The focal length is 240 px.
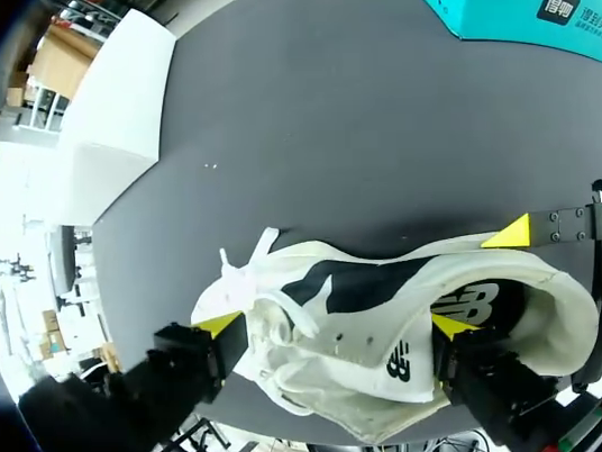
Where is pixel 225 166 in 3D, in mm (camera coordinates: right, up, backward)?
(-82, 62, -237)

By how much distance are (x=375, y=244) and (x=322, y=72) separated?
173 mm

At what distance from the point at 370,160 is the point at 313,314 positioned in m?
0.127

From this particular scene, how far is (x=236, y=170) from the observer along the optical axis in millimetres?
231

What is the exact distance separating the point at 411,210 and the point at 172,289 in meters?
0.293

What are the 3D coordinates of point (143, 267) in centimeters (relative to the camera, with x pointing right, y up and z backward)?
(-24.8, -6.1, -30.4)

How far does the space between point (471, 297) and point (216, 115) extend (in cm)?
30.4

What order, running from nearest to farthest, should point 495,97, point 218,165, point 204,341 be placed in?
point 204,341
point 495,97
point 218,165

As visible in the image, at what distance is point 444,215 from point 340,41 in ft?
0.674

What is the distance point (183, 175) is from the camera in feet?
0.869

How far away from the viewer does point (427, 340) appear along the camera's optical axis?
79mm

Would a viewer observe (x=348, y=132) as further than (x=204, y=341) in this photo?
Yes

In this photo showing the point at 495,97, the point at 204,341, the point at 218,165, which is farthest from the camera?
the point at 218,165

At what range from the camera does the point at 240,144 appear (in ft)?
0.756

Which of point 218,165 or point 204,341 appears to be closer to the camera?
point 204,341

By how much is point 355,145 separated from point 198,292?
22.9 centimetres

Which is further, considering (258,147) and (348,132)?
(258,147)

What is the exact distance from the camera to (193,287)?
0.833ft

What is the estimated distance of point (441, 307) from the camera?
0.393ft

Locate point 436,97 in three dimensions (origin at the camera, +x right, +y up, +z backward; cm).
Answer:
(11.2, 11.3, -15.7)

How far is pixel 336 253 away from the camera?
18.3cm

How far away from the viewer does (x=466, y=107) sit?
14.7 centimetres

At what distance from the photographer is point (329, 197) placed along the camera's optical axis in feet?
0.631
